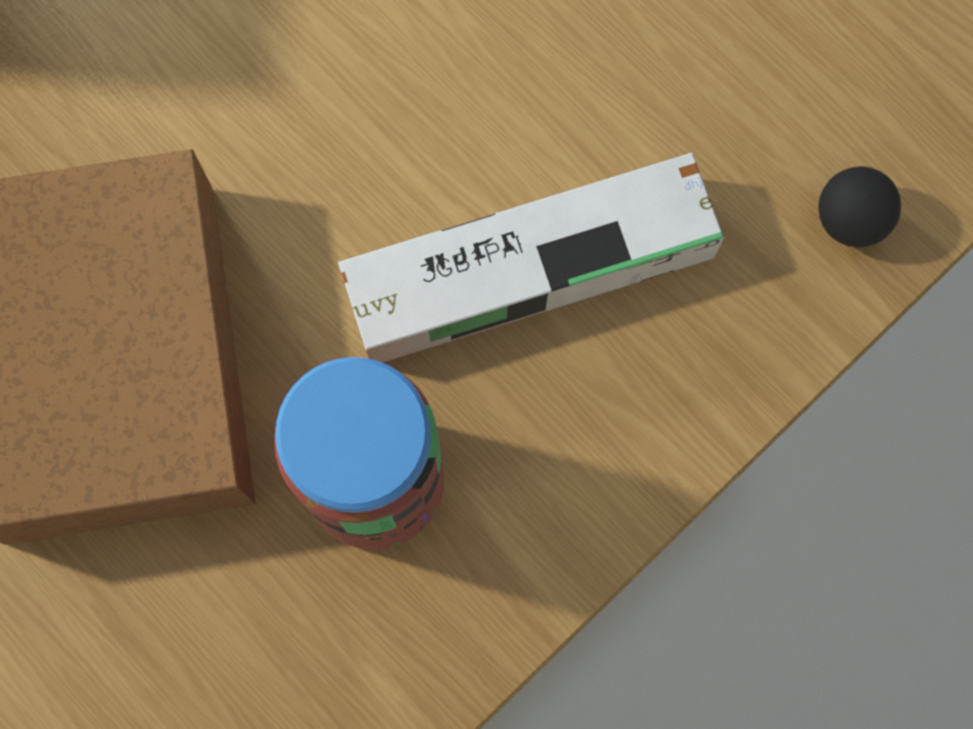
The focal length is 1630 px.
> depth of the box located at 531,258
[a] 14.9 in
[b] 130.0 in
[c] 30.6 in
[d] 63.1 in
c
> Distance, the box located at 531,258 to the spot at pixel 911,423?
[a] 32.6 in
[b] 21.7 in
a
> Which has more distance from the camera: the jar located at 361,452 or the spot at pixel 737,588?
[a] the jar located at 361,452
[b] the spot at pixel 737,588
b
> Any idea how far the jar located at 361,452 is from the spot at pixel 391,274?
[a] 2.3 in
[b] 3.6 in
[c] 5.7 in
c
